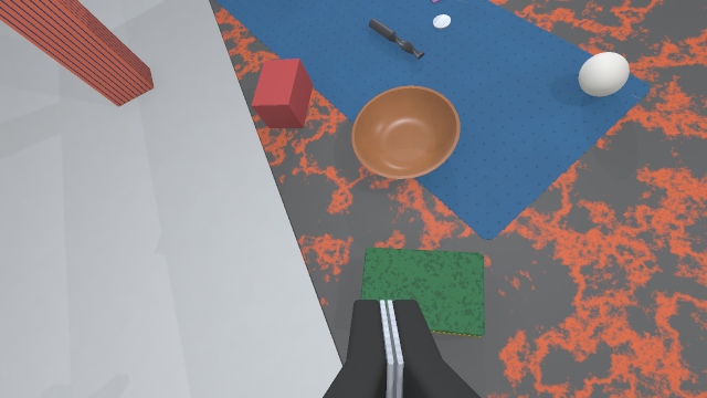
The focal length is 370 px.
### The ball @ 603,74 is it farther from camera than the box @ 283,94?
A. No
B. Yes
A

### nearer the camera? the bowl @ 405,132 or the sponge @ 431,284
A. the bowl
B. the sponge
B

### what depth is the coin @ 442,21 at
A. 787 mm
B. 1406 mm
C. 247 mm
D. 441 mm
D

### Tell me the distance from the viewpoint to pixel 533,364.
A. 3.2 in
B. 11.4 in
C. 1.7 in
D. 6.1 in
B

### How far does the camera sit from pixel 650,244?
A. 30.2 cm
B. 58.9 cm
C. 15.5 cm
A

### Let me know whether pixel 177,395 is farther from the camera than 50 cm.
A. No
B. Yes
B

